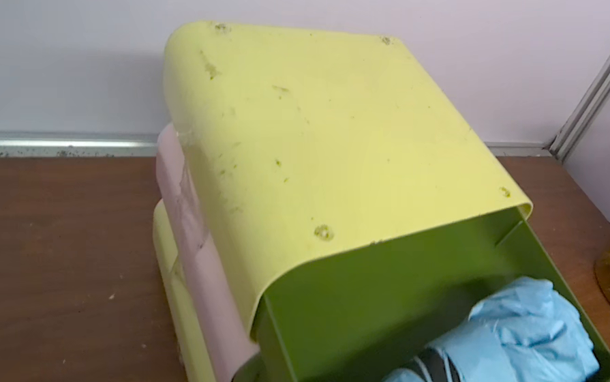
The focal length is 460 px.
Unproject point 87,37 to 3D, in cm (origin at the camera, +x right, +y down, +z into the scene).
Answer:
(-20.2, -14.4, 51.7)

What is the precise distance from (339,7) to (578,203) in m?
0.51

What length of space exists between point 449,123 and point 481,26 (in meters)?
0.35

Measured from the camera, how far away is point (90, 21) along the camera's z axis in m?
0.51

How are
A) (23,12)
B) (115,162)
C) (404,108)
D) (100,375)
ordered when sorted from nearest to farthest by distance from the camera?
(404,108) → (100,375) → (23,12) → (115,162)

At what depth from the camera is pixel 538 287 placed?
26.4cm

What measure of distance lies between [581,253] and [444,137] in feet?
1.47

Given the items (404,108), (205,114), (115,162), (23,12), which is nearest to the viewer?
(205,114)

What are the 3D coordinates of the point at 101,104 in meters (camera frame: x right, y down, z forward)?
(-0.208, -0.091, 0.575)

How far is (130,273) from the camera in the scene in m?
0.47

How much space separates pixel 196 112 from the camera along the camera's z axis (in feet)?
0.96

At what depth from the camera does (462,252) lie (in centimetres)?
32.5

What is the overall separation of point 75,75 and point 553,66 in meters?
0.65

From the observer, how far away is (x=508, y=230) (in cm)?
32.3

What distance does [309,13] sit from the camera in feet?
1.77

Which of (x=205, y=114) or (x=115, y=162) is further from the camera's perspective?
(x=115, y=162)

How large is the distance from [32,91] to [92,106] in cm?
5.0

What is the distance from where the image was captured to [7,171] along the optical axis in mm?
522

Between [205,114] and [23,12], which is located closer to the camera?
[205,114]

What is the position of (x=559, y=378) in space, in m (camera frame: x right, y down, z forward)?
(0.140, 0.098, 0.235)

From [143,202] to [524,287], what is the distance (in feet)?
1.27

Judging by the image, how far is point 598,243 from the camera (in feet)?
2.09

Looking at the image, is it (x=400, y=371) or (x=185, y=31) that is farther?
(x=185, y=31)
